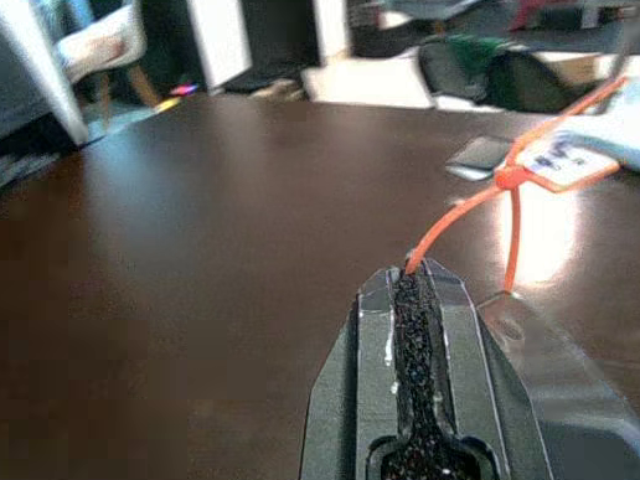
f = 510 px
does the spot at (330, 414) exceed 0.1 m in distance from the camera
no
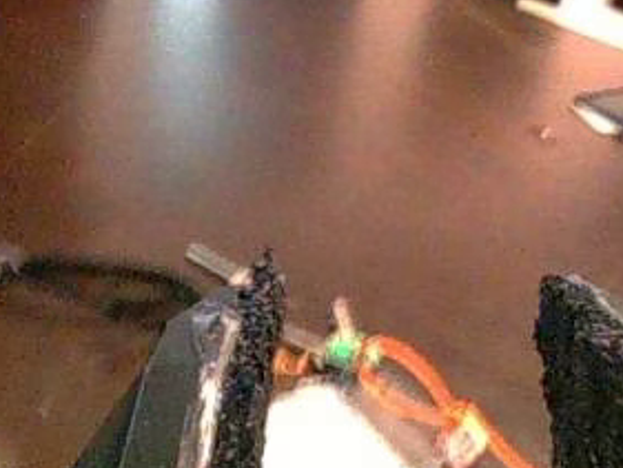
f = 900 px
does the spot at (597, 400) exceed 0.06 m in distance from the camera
yes
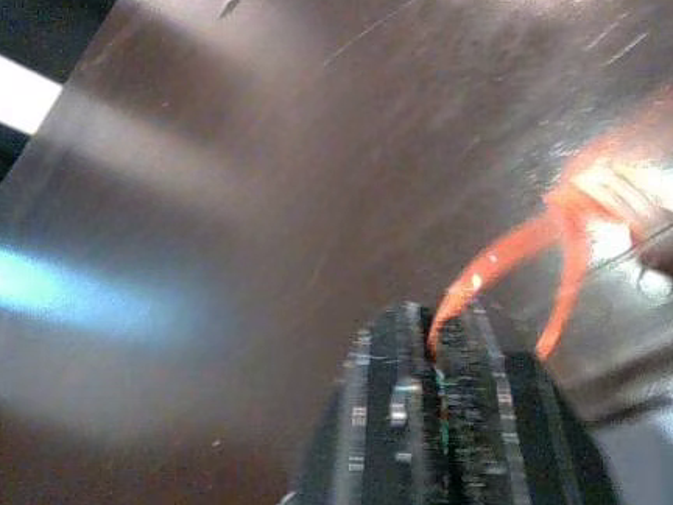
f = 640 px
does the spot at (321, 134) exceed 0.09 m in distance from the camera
yes
